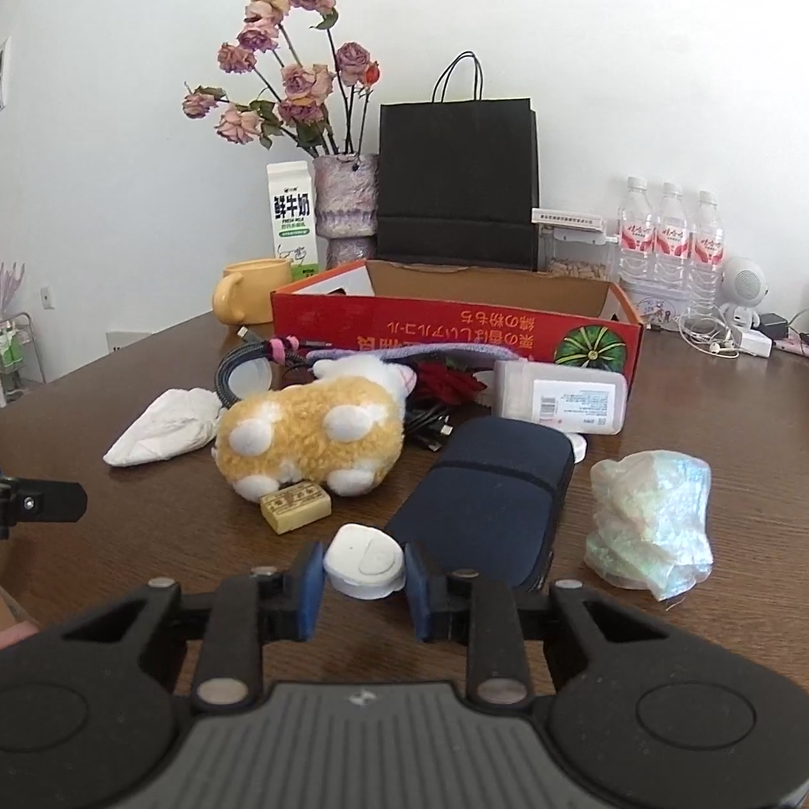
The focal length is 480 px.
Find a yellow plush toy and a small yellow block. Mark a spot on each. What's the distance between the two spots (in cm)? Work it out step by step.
Yellow plush toy: at (310, 429), depth ≈ 24.1 cm
Small yellow block: at (295, 504), depth ≈ 23.9 cm
Offset in the image plane ≈ 3.9 cm
Depth offset = 24.1 − 23.9 = 0.2 cm
Straight-line distance = √(offset in the image plane² + depth offset²) = √(3.9² + 0.2²) = 3.9 cm
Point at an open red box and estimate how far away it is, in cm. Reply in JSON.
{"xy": [460, 327], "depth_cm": 37.5}
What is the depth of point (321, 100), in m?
0.600
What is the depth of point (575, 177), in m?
0.650
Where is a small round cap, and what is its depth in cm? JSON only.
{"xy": [364, 562], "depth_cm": 12.7}
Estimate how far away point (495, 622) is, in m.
0.076
